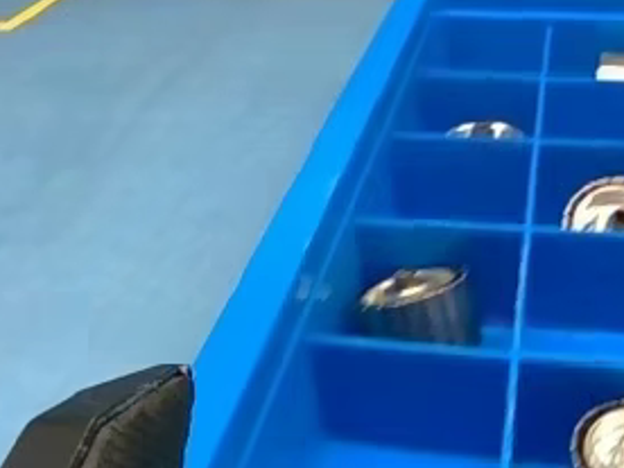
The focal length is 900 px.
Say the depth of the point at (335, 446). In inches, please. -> From the viewpoint of this photo, the point at (335, 446) is 9.0 inches away.
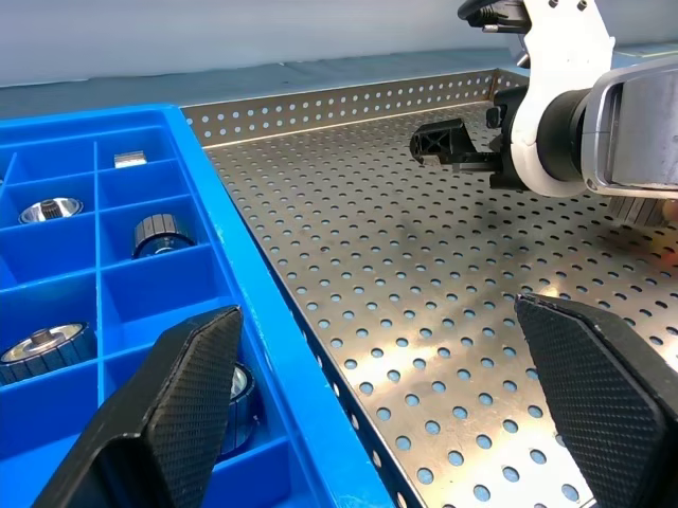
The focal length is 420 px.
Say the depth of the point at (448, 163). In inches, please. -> From the viewpoint of this photo, the point at (448, 163) is 12.2 inches away.
